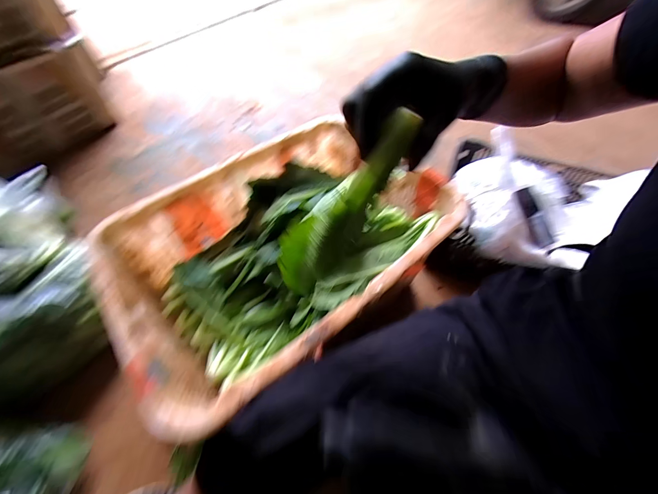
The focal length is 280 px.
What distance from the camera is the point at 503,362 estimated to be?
0.370 metres

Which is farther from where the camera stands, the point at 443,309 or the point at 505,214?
the point at 505,214

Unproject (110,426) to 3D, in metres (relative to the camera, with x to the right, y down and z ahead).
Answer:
(-0.542, 0.445, 0.705)

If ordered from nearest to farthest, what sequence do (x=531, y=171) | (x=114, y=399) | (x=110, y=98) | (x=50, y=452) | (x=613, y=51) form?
(x=613, y=51) < (x=50, y=452) < (x=114, y=399) < (x=531, y=171) < (x=110, y=98)

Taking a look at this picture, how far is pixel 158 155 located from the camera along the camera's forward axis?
134.7 centimetres

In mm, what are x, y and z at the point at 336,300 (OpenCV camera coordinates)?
(14, 101, 538)

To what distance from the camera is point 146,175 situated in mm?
1308

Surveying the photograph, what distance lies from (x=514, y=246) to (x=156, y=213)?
0.887 metres

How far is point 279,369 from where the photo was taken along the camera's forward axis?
1.354 feet

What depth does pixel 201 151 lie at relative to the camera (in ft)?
4.665

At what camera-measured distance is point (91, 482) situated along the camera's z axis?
65.0cm

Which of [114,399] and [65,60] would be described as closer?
[114,399]

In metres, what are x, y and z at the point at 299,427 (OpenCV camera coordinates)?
(-0.037, 0.227, 0.358)

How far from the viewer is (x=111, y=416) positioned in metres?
0.713

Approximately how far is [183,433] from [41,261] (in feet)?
2.057

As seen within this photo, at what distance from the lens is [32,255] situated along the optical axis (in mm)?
674

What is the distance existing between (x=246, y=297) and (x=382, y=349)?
0.398 m

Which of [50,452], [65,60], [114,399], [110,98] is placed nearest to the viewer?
[50,452]

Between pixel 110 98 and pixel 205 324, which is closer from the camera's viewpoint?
pixel 205 324

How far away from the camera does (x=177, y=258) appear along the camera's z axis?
75.5 cm

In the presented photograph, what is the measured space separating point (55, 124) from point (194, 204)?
4.327 feet

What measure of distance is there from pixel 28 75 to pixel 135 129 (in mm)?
464

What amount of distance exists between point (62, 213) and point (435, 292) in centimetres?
116.3
